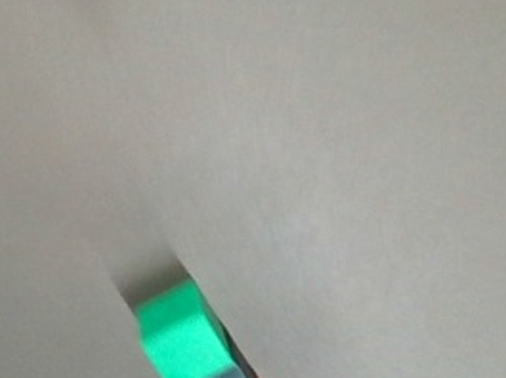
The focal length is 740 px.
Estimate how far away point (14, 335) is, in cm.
38.0
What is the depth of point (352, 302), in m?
0.391
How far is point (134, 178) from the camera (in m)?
0.356
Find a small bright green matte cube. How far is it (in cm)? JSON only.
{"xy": [182, 335], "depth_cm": 35.5}
